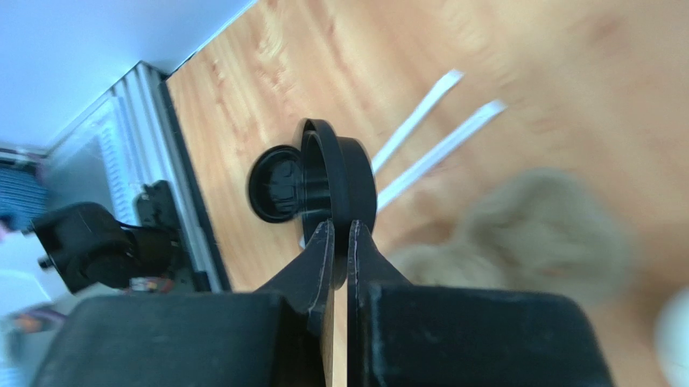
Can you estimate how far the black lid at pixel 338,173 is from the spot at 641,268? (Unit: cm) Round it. 27
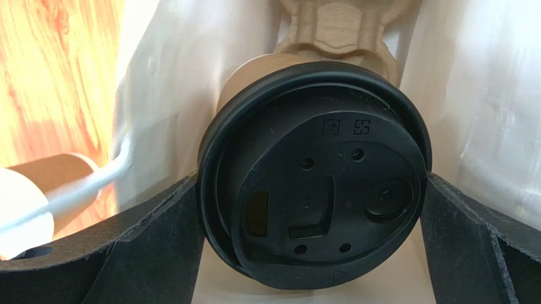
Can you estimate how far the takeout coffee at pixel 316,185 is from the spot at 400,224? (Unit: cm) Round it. 4
